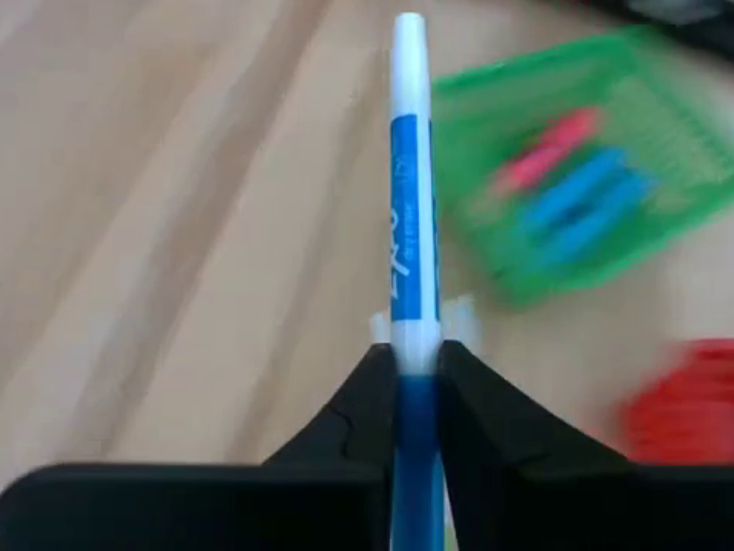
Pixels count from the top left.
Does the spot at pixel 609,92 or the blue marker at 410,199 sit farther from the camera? the spot at pixel 609,92
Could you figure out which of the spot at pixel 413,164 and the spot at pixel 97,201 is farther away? the spot at pixel 97,201
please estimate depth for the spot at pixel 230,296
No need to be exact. approximately 209 millimetres
